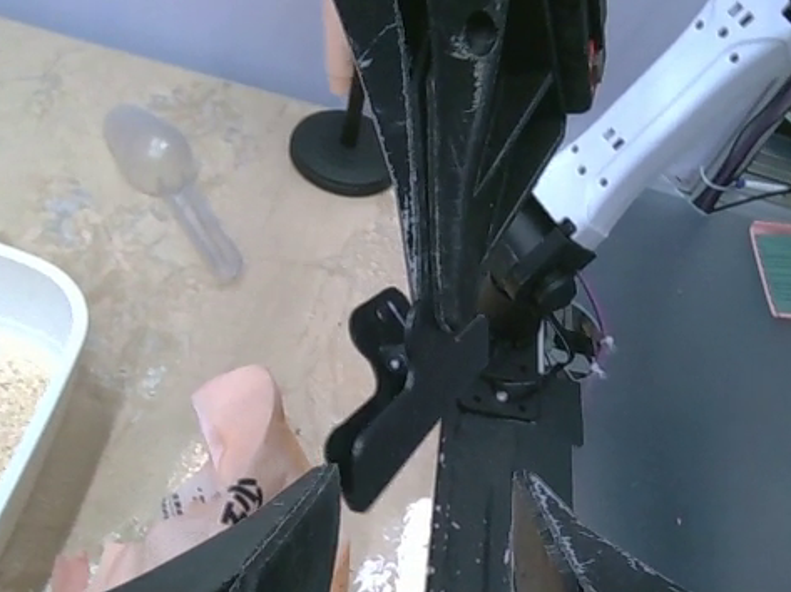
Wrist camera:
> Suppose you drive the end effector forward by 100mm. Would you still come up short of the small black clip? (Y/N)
N
